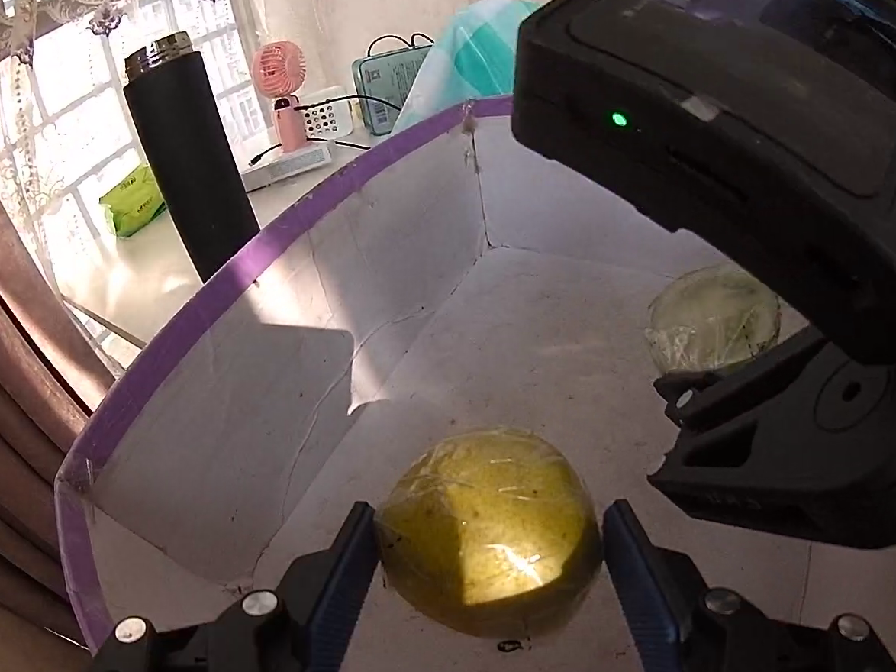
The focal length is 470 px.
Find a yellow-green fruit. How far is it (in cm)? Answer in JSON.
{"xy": [488, 531], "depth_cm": 9.9}
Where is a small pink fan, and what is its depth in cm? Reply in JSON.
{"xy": [280, 69], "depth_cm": 48.4}
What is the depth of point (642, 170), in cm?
6.1
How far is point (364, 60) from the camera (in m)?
0.513
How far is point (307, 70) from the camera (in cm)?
78.3
